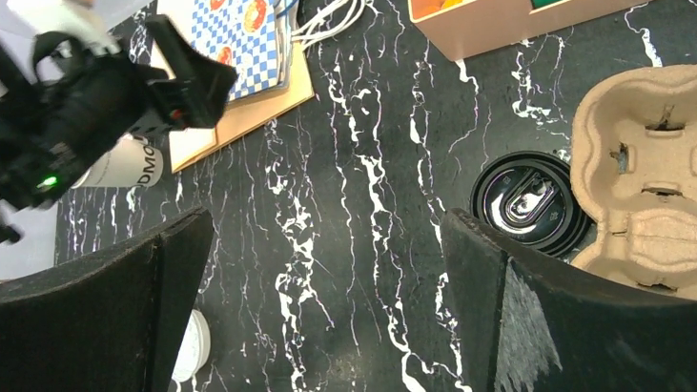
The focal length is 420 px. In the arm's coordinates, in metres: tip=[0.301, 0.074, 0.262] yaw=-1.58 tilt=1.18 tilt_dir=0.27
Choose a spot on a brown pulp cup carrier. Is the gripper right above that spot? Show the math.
Brown pulp cup carrier: pixel (660, 127)
Spot straight below the gripper: (499, 240)
Offset right in the image ≈ 0.121 m
Offset up in the image ≈ 0.072 m
Image right, in the arm's axes = (cos(yaw), sin(yaw)) = (cos(-1.58), sin(-1.58)) = (-0.009, -1.000)
Image up, in the arm's axes = (-sin(yaw), cos(yaw)) = (1.000, -0.009)
Move = offset right × image right + offset up × image up = 0.121 × (-0.009, -1.000) + 0.072 × (1.000, -0.009) = (0.071, -0.122) m
Goal = tip + move = (0.301, 0.074) + (0.071, -0.122) = (0.372, -0.048) m
Length of the move = √(0.071² + (-0.122)²) = 0.141 m
Lined up (within 0.02 m)? 0.141 ≥ 0.02, so no
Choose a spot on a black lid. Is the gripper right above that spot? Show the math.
Black lid: pixel (522, 198)
Spot straight below the gripper: (499, 240)
Offset right in the image ≈ 0.026 m
Offset up in the image ≈ 0.029 m
Image right, in the arm's axes = (cos(yaw), sin(yaw)) = (cos(-1.58), sin(-1.58)) = (-0.009, -1.000)
Image up, in the arm's axes = (-sin(yaw), cos(yaw)) = (1.000, -0.009)
Move = offset right × image right + offset up × image up = 0.026 × (-0.009, -1.000) + 0.029 × (1.000, -0.009) = (0.029, -0.026) m
Goal = tip + move = (0.301, 0.074) + (0.029, -0.026) = (0.330, 0.048) m
Length of the move = √(0.029² + (-0.026)²) = 0.039 m
Lined up (within 0.02 m)? 0.039 ≥ 0.02, so no
